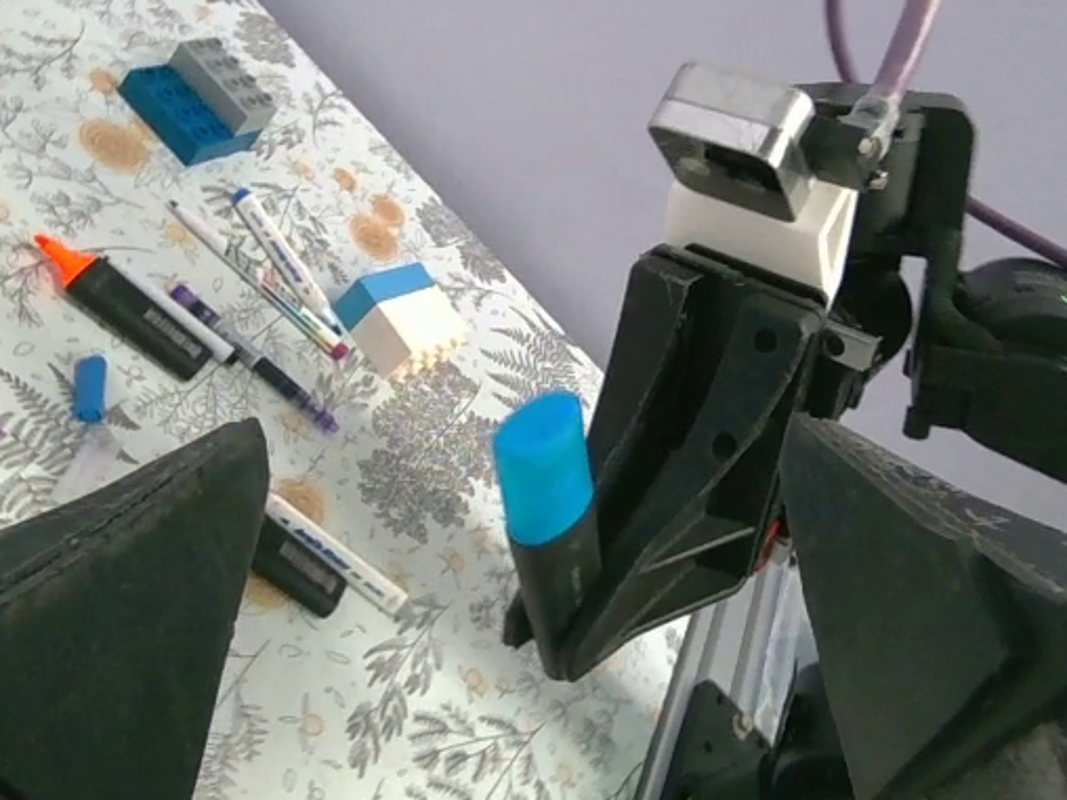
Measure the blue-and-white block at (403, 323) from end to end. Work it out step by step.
Physical size ≈ 6.7 cm
Opposite edges: (368, 275), (432, 363)
Size in the image = √((432 - 368)² + (363 - 275)²) = 109 px
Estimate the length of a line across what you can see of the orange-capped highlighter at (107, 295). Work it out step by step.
Physical size ≈ 10.1 cm
Opposite edges: (37, 235), (197, 371)
Size in the image = √((197 - 37)² + (371 - 235)²) = 210 px
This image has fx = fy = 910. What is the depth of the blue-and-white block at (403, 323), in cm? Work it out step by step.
Distance from the camera = focal length · physical size / size in the image = 910 · 6.7 / 109 = 55.9 cm
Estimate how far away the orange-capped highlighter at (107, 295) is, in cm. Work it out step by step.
Distance from the camera = focal length · physical size / size in the image = 910 · 10.1 / 210 = 43.8 cm
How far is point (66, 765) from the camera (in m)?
0.086
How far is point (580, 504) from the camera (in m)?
0.230
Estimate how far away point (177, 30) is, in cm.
63.5
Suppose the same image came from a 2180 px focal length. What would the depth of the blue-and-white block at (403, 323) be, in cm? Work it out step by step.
Distance from the camera = focal length · physical size / size in the image = 2180 · 6.7 / 109 = 134.0 cm
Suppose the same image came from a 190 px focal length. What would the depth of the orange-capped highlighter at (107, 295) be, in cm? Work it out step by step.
Distance from the camera = focal length · physical size / size in the image = 190 · 10.1 / 210 = 9.1 cm
